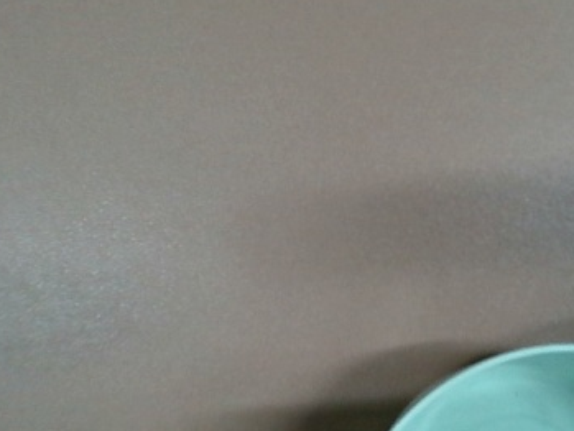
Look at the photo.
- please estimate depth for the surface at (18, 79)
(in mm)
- About 214 mm.
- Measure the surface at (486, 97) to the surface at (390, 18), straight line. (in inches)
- About 1.6 in.
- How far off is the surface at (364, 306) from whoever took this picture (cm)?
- About 20.4 cm.
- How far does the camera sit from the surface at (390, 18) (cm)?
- About 20.9 cm.
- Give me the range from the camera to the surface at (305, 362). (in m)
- About 0.205 m.
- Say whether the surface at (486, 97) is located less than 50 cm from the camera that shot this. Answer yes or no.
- Yes.
